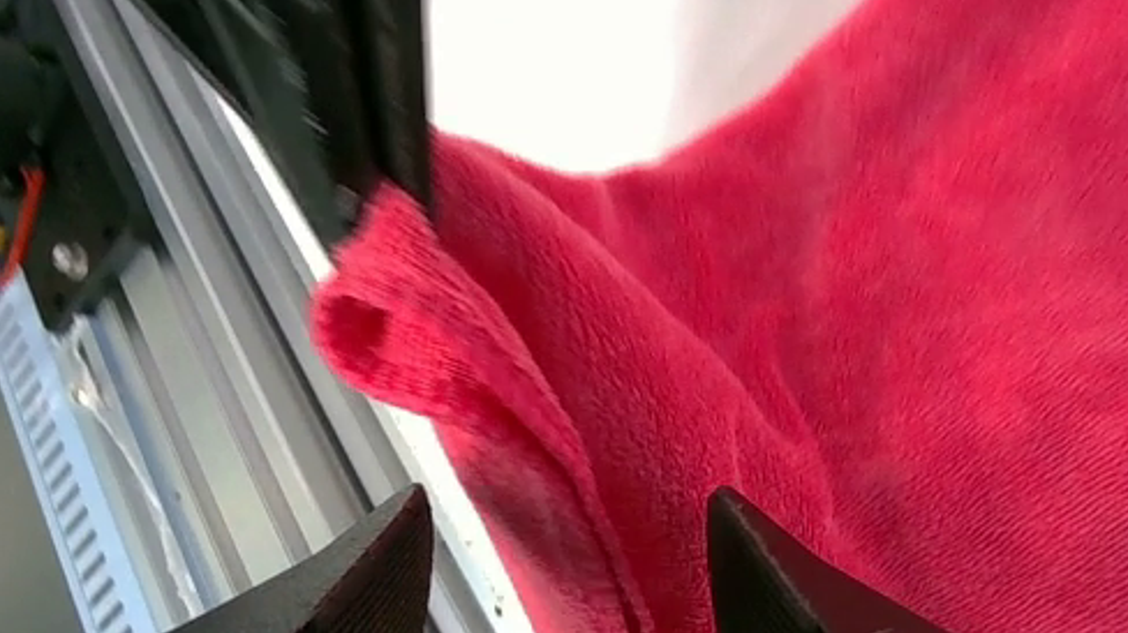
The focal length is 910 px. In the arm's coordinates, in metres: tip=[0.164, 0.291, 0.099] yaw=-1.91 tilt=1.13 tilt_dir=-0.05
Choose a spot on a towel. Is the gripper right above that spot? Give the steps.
Towel: at (967, 301)
Where the gripper would land: (558, 494)
Gap right in the image ≈ 0.056 m
Gap up in the image ≈ 0.042 m
Image right, in the arm's axes = (cos(yaw), sin(yaw)) = (cos(-1.91), sin(-1.91)) = (-0.333, -0.943)
Image up, in the arm's axes = (-sin(yaw), cos(yaw)) = (0.943, -0.333)
Move = gap right · image right + gap up · image up = 0.056 · (-0.333, -0.943) + 0.042 · (0.943, -0.333) = (0.021, -0.067) m
Goal = tip + move = (0.164, 0.291) + (0.021, -0.067) = (0.185, 0.224) m
Distance to move = √(0.021² + (-0.067)²) = 0.070 m
Lined up (within 0.02 m)? 0.070 ≥ 0.02, so no
